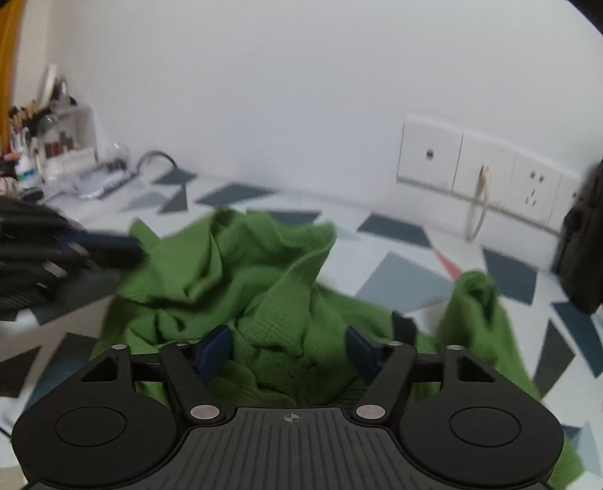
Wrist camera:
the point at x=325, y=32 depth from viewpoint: 310mm
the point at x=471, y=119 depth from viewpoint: 285mm
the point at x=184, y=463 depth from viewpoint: 40mm
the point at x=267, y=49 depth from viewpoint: 367mm
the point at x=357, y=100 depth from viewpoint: 356mm
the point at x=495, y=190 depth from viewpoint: 324mm
